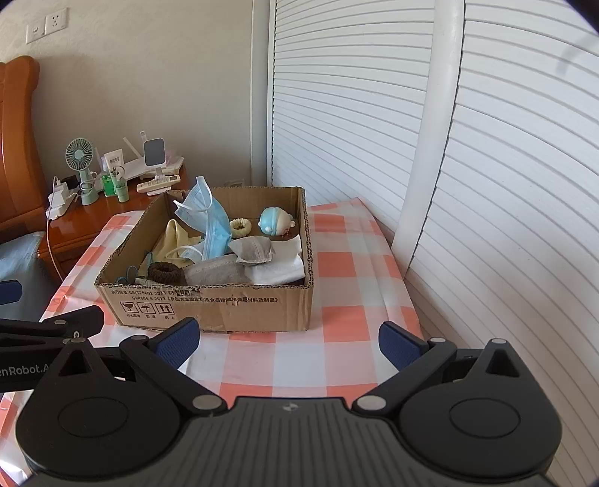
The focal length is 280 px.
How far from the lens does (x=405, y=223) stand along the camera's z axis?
0.423 meters

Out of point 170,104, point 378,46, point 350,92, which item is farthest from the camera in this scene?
point 170,104

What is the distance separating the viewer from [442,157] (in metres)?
0.321

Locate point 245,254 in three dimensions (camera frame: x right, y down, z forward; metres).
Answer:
(-0.057, -0.003, 0.362)

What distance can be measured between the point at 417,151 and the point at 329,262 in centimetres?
21.6

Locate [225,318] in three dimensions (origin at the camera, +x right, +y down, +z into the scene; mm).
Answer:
(-70, 68, 299)

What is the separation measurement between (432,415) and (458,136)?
1.173 ft

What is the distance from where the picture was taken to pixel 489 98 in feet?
0.725

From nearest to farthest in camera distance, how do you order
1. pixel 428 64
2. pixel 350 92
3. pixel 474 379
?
pixel 474 379 < pixel 428 64 < pixel 350 92

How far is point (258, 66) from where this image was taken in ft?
2.770

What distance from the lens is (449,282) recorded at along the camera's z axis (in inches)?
14.32

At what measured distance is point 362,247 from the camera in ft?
1.486

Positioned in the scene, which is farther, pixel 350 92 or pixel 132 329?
pixel 350 92

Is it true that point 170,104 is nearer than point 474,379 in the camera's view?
No

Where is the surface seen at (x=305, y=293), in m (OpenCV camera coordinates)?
(0.016, 0.037, 0.278)

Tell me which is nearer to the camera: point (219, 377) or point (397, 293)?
point (219, 377)

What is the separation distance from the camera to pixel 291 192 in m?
0.475

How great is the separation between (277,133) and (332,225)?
0.601 metres

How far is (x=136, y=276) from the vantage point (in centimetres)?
35.3

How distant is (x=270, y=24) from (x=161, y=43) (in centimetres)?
38.5

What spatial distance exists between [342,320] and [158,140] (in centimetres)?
71.1

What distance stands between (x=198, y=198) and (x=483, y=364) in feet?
1.260

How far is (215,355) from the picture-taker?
0.297m
